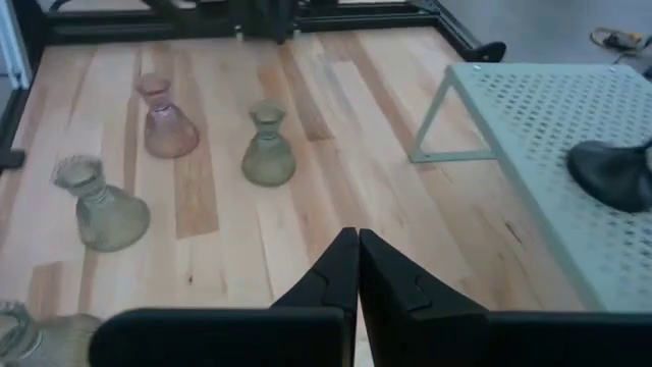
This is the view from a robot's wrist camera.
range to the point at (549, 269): 0.381 meters
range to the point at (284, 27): 0.606 meters
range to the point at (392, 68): 0.600 meters
